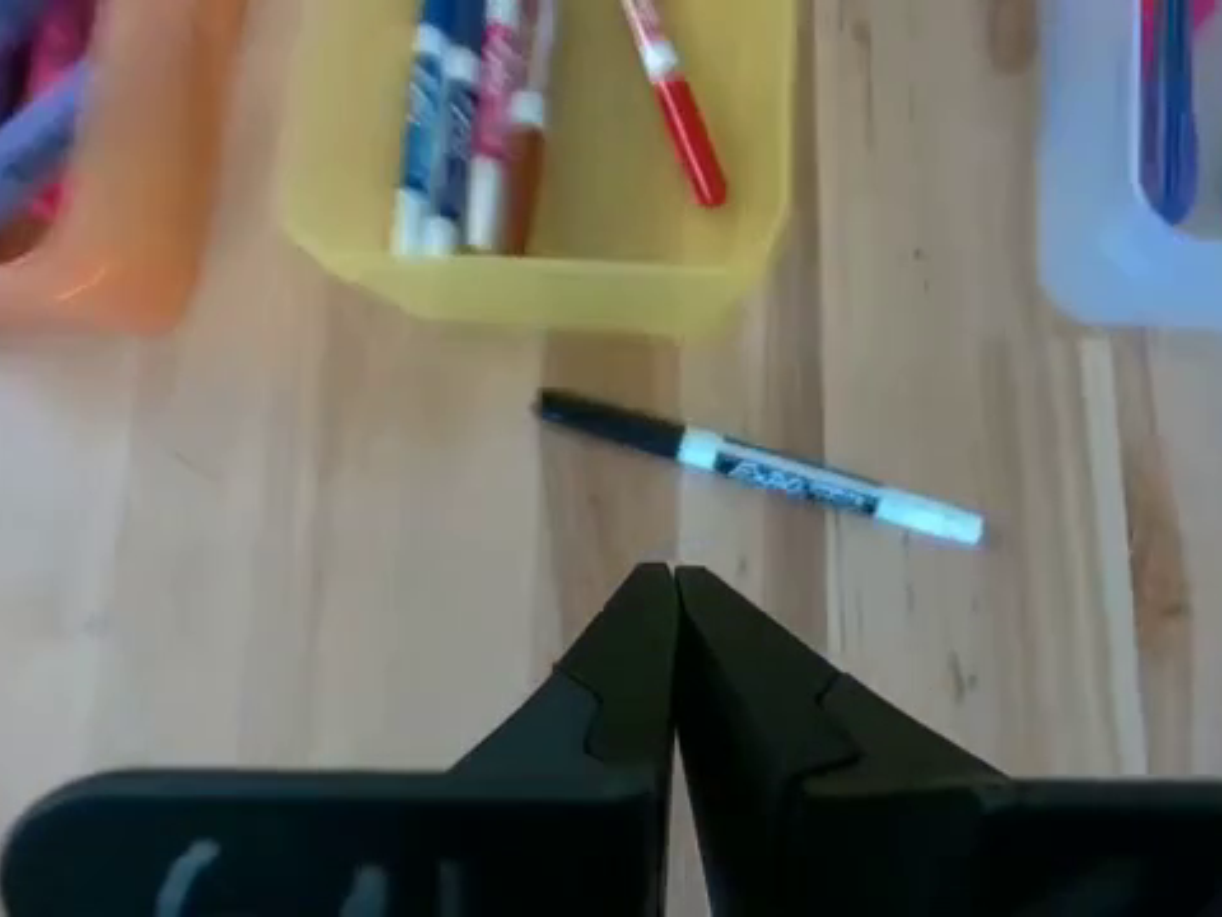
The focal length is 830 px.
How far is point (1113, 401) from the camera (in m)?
0.25
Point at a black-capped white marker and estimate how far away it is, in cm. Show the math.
Position in the image: (640, 431)
Edges: (538, 400), (984, 535)
Apparent span = sqrt((984 - 538)^2 + (535 - 400)^2) = 466 px
Actual span: about 13.8 cm
Depth = focal length * actual span / apparent span = 830 * 13.8 / 466 = 24.6 cm
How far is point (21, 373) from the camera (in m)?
0.27
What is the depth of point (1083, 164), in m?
0.23
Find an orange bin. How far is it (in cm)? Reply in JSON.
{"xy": [108, 271], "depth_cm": 22.9}
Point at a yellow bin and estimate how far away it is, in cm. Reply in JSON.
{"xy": [617, 212], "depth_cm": 27.0}
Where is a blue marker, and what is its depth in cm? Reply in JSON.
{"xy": [426, 113], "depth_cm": 26.9}
